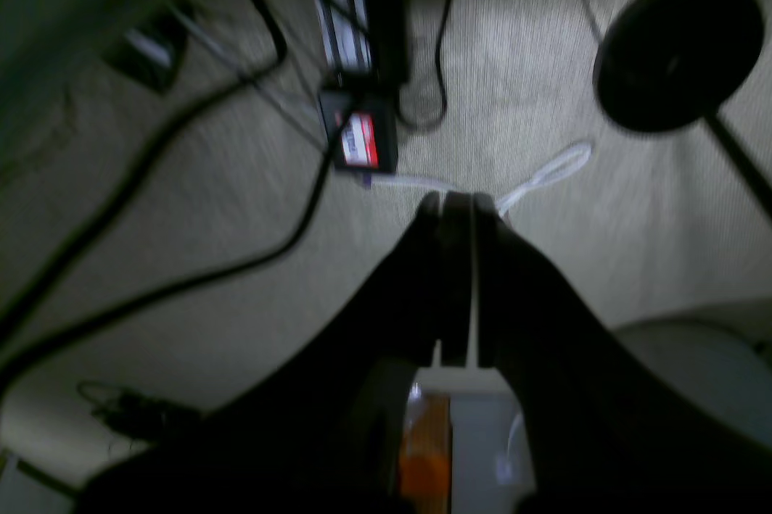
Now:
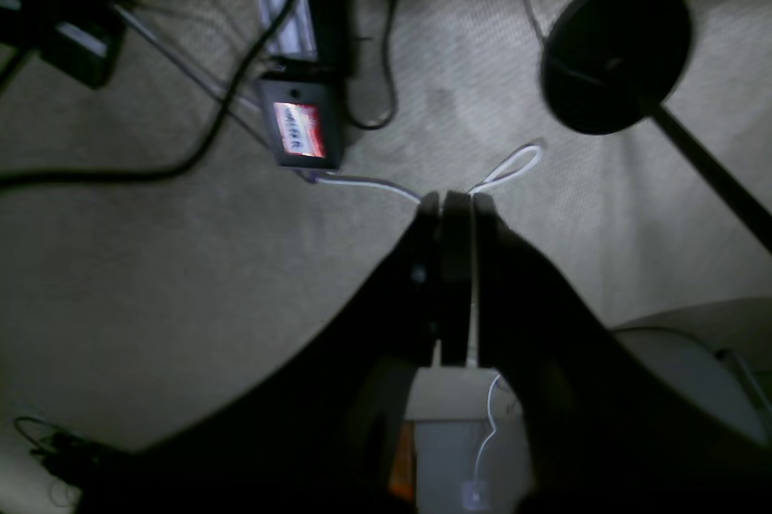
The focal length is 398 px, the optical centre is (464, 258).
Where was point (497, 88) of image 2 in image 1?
[549, 90]
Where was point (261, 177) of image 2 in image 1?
[315, 175]
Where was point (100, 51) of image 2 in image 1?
[164, 58]
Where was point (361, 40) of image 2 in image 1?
[416, 50]
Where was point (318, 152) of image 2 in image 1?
[373, 159]
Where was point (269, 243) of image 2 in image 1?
[321, 234]
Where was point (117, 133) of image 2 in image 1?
[184, 135]
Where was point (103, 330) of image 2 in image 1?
[170, 308]
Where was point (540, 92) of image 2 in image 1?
[593, 93]
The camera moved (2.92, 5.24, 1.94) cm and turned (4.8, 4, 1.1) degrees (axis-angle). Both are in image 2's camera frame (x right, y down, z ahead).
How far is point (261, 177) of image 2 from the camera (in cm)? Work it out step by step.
Same point in image 1: (315, 175)
Lens distortion: small
Corrected for the turn = (315, 175) rotated by (-4.8, -4, -1.1) degrees = (283, 211)
Shift in y = 211 − 177 = 34 px
Pixels from centre = 211 − 258 = -47 px
Depth = (focal length × move down − pixels from centre × move ahead) ÷ shift = (398 × 5.24 − (-47) × 1.94) ÷ 34 = (2085.52 − (-91.18)) ÷ 34 = 2176.7 ÷ 34 = 64.0 cm
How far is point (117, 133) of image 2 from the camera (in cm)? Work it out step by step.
Same point in image 1: (184, 135)
Lens distortion: small
Corrected for the turn = (184, 135) rotated by (-4.8, -4, -1.1) degrees = (145, 171)
Shift in y = 171 − 133 = 38 px
Pixels from centre = 171 − 258 = -87 px
Depth = (focal length × move down − pixels from centre × move ahead) ÷ shift = (398 × 5.24 − (-87) × 1.94) ÷ 38 = (2085.52 − (-168.78)) ÷ 38 = 2254.3 ÷ 38 = 59.3 cm
